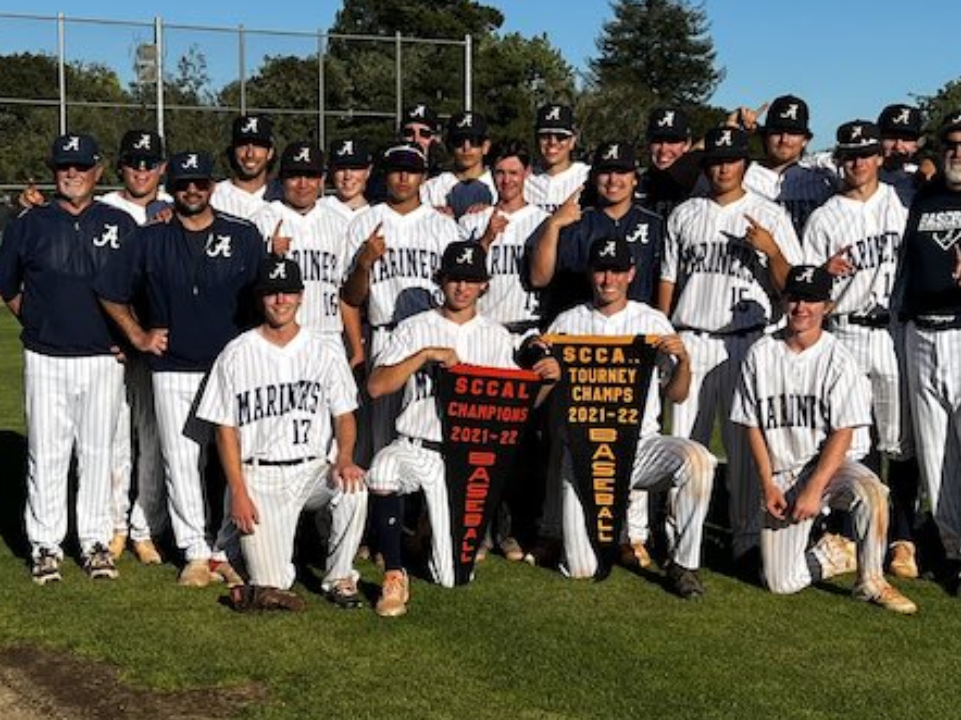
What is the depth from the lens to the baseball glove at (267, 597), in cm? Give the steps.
Edge pixels: (224, 599), (300, 599)
Physical size parallel to the image plane ≈ 33.6 cm
Size in pixels = 300 − 224 = 76 px
Focal length ≈ 1360 px
Depth = focal length × physical size / size in pixels = 1360 × 33.6 / 76 = 601.3 cm
